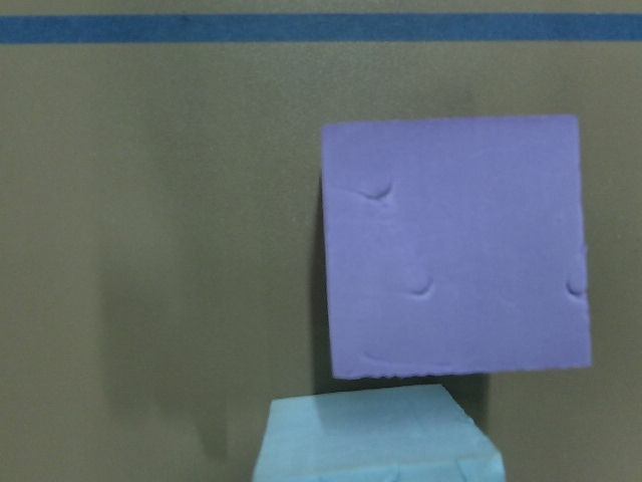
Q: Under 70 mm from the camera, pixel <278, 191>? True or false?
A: False
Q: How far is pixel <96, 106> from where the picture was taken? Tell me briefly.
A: About 168 mm.
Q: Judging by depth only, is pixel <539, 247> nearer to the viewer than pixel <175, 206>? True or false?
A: True
